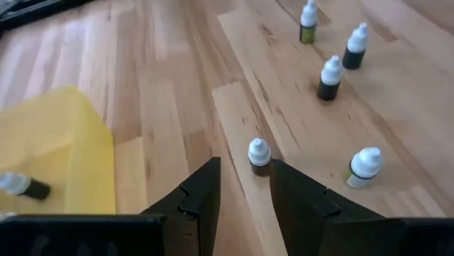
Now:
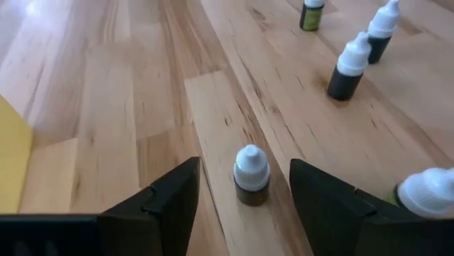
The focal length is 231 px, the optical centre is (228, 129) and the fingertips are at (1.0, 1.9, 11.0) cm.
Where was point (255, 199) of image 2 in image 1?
[262, 171]
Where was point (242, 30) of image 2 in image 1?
[254, 45]
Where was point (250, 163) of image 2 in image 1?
[257, 149]
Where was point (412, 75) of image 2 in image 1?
[384, 77]
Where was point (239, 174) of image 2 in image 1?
[251, 156]
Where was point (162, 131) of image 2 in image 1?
[200, 129]
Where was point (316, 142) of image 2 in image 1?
[307, 133]
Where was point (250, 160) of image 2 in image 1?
[257, 147]
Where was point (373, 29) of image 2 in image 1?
[350, 46]
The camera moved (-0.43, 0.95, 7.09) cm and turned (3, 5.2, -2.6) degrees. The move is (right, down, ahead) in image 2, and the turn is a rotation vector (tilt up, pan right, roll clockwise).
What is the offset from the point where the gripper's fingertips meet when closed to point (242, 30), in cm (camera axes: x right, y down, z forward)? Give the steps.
Same point in image 1: (254, 45)
Lens distortion: small
With the camera's turn undone = (254, 45) rotated by (-3, -5.2, 2.6) degrees = (236, 60)
Shift in y = 60 - 30 = 30 px
Pixels from centre = 60 - 129 = -69 px
Depth = (focal length * move down - pixels from centre * move ahead) / shift = (231 * 0.95 - (-69) * 7.09) / 30 = (219.45 - (-489.21)) / 30 = 708.66 / 30 = 23.6 cm
Right of the camera ≈ 1.5 cm
Down from the camera ≈ -10.3 cm
From the fingertips = (right, down, depth) - fingertips = (1.5, -10.3, 23.6) - (1.0, 1.9, 11.0) = (0.5, -12.2, 12.6) cm
Would the fingertips close on that exact spot? no
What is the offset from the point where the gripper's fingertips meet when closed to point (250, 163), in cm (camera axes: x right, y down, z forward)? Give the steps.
Same point in image 1: (257, 149)
Lens distortion: small
With the camera's turn undone = (257, 149) rotated by (-3, -5.2, 2.6) degrees = (235, 162)
Shift in x = 235 - 250 = -15 px
Pixels from centre = 235 - 228 = 7 px
Depth = (focal length * move right - pixels from centre * move ahead) / shift = (231 * (-0.43) - 7 * 7.09) / (-15) = (-99.33 - 49.63) / (-15) = -148.96 / (-15) = 9.9 cm
Right of the camera = (x - centre x) * depth / focal length = (250 - 228) * 9.9 / 231 = 0.9 cm
Down from the camera = (y - centre y) * depth / focal length = (163 - 129) * 9.9 / 231 = 1.5 cm
From the fingertips = (right, down, depth) - fingertips = (0.9, 1.5, 9.9) - (1.0, 1.9, 11.0) = (-0.1, -0.4, -1.1) cm
Would the fingertips close on that exact spot? yes
